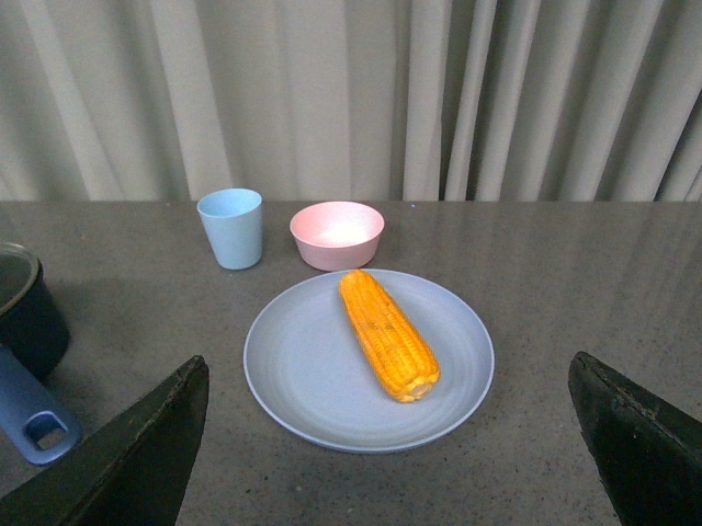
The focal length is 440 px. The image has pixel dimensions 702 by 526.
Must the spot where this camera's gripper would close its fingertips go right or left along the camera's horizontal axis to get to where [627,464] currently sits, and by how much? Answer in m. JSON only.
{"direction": "right", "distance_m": 0.044}

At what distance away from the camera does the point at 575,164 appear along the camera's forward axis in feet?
2.289

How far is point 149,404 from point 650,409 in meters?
0.090

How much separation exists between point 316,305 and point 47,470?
1.321ft

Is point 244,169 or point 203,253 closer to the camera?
point 203,253

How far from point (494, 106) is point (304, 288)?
15.43 inches

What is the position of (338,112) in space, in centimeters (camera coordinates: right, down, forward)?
(-1.8, -22.4, 62.6)

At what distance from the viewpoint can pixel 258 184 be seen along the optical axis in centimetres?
73.7

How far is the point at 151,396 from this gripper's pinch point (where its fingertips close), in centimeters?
4.9

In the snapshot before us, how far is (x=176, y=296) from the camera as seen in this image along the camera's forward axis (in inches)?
20.09

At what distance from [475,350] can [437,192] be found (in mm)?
370

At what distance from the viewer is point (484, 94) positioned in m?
0.630

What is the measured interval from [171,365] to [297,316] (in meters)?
0.130

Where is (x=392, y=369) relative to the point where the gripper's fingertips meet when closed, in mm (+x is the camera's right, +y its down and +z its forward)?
(26, 61, 258)

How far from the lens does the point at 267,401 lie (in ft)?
1.165

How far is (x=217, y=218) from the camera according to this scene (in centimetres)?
50.1

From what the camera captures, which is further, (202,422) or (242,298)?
(242,298)

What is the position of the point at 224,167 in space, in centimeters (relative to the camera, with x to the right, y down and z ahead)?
(-20.2, -16.1, 69.5)

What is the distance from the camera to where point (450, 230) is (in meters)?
0.638

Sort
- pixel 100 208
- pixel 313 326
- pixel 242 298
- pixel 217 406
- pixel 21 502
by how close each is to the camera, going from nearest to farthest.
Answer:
pixel 21 502, pixel 217 406, pixel 313 326, pixel 242 298, pixel 100 208

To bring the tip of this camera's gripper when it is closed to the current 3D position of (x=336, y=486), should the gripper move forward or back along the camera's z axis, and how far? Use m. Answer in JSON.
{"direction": "forward", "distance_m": 0.217}

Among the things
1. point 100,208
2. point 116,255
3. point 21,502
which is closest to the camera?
point 21,502

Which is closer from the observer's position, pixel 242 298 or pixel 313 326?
pixel 313 326

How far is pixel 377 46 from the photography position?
591 mm

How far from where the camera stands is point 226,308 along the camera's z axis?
0.490m

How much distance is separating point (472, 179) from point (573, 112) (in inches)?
6.94

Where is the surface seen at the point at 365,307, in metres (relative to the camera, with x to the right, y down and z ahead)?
(0.014, 0.037, 0.414)
